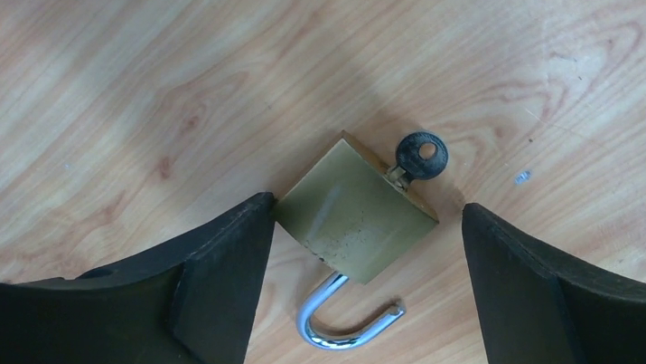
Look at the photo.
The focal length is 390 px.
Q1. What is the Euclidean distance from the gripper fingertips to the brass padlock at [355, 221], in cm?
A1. 1.2

